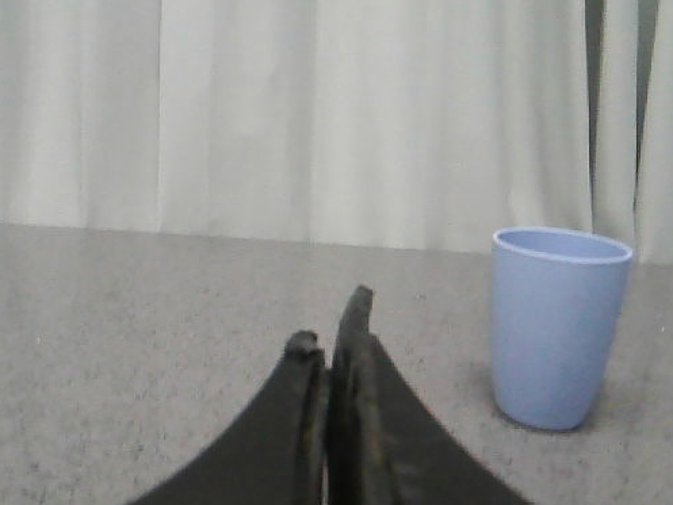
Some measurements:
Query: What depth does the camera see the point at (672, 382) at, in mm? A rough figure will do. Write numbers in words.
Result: four hundred seventy-five millimetres
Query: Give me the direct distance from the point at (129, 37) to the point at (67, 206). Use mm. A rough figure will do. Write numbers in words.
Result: two hundred sixteen millimetres
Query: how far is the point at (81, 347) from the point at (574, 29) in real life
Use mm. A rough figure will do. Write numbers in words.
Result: six hundred two millimetres
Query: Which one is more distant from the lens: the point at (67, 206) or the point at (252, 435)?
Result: the point at (67, 206)
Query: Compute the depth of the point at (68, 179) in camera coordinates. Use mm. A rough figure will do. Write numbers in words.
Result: seven hundred ninety-seven millimetres
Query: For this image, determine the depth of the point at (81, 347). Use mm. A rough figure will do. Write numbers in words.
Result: four hundred seventy-six millimetres
